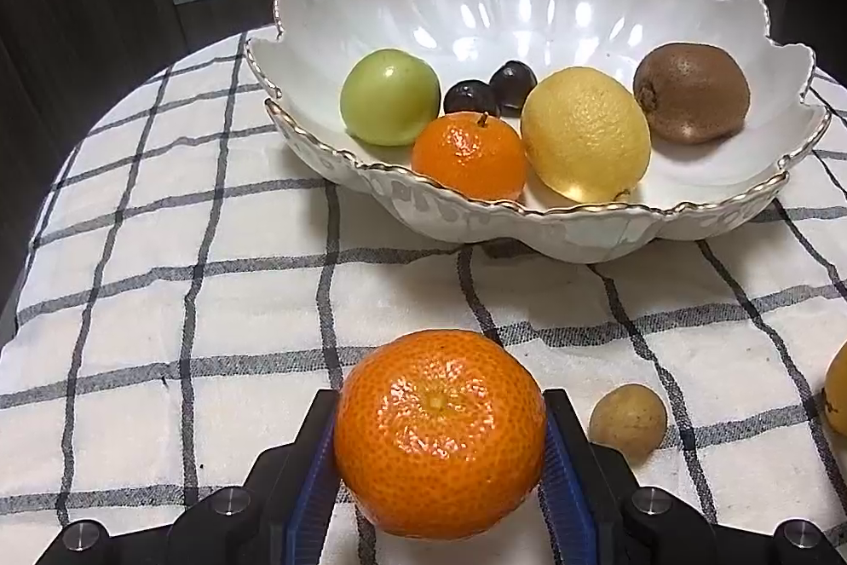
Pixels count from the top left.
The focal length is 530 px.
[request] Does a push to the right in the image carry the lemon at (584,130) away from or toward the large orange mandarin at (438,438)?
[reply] away from
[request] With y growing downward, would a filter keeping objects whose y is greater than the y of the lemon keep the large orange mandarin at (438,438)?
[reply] yes
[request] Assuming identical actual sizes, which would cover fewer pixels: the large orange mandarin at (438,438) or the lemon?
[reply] the lemon
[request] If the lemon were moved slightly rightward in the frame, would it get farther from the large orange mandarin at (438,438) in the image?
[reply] yes
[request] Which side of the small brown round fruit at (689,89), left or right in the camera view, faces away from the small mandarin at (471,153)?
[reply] right
